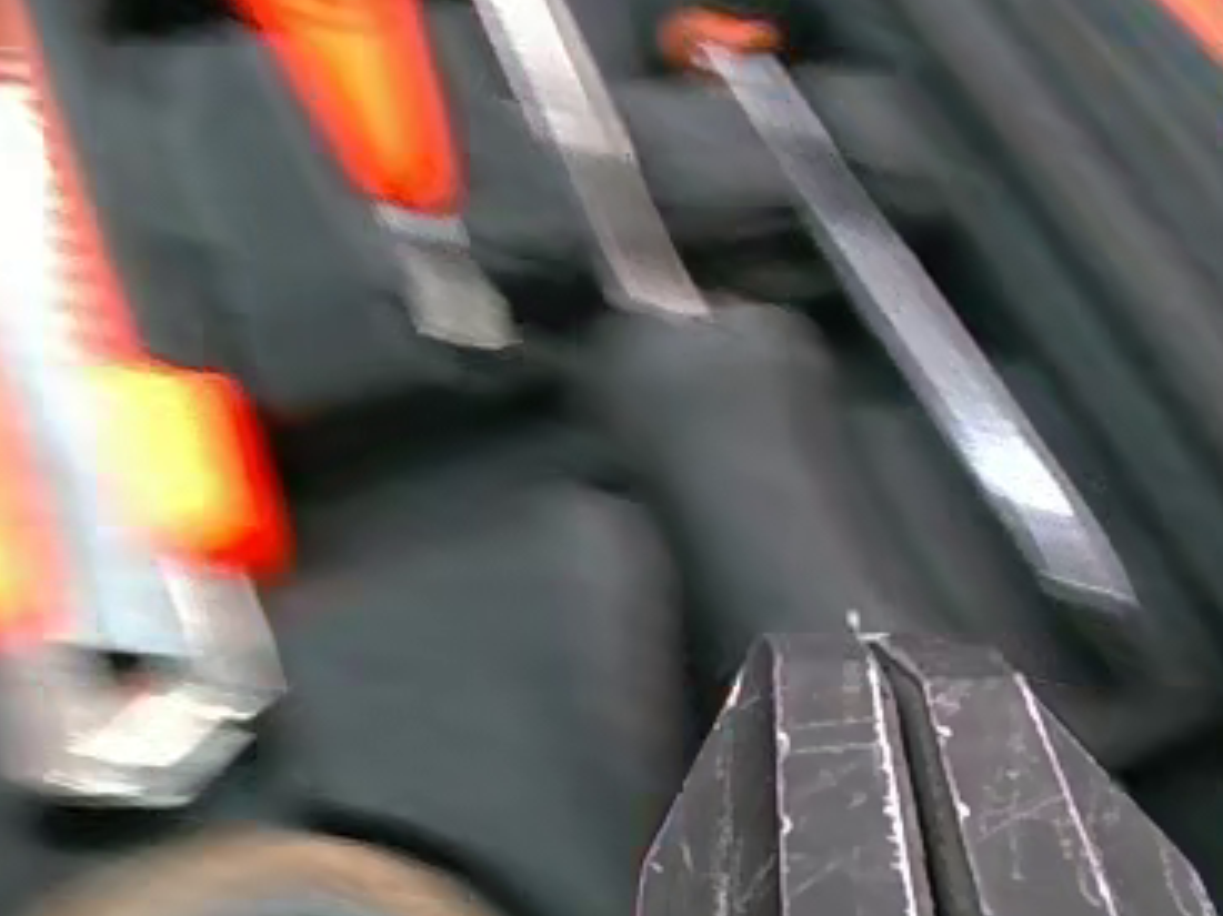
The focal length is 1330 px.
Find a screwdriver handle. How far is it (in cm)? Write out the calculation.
Position in the image: (718, 408)
Edge pixels: (661, 519), (844, 446)
Size in the image = sqrt((844 - 661)^2 + (519 - 446)^2) = 197 px
True size: about 1.8 cm
Distance = focal length * true size / size in the image = 1330 * 1.8 / 197 = 12.2 cm
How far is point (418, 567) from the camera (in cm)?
11.6
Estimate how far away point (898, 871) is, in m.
0.06
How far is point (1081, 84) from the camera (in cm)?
16.0
